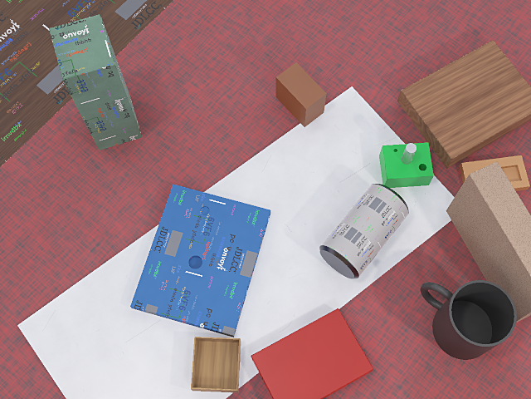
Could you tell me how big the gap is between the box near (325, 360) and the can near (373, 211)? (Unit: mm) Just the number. 44
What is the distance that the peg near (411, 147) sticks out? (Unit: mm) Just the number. 40
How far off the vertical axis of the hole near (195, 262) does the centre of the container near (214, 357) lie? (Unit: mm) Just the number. 142
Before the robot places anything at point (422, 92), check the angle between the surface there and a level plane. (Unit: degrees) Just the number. 0
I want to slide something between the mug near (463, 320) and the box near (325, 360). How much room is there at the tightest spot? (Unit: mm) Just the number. 96
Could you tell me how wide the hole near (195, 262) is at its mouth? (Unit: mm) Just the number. 19
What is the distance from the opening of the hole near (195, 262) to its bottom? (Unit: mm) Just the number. 8
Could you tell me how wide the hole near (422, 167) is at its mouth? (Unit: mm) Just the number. 11
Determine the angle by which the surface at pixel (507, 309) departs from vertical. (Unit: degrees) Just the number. 0
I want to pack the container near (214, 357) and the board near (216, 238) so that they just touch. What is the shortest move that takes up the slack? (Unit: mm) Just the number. 5
